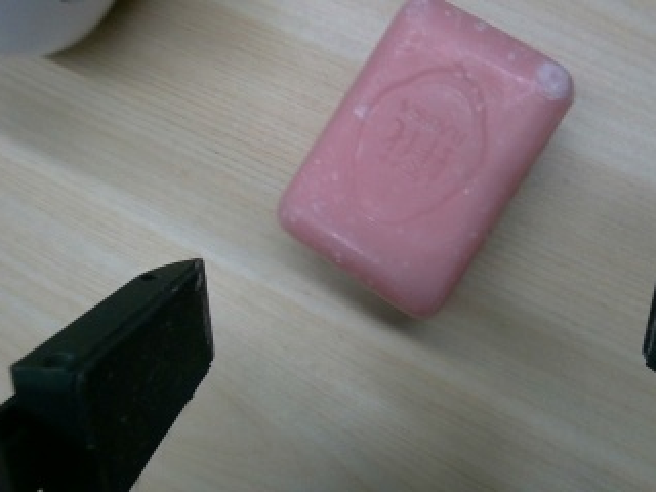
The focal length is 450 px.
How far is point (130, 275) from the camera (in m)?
0.155
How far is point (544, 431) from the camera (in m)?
0.135
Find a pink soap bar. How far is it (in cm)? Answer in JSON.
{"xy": [456, 105], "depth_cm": 11.3}
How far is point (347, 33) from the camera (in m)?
0.148
